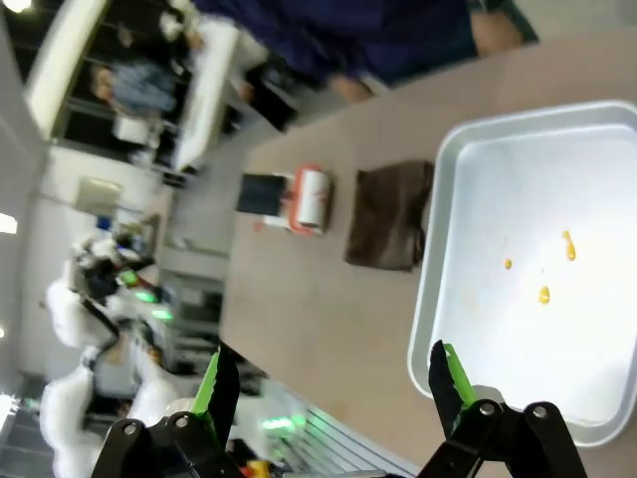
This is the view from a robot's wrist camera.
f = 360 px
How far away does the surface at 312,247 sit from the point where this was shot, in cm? 74.1 centimeters
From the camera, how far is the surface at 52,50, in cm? 366.8 centimeters
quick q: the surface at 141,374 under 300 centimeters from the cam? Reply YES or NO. YES
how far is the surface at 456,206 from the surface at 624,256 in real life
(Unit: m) 0.237 meters
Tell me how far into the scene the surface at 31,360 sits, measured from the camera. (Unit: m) 4.229 meters
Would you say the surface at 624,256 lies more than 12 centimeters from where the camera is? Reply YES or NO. YES
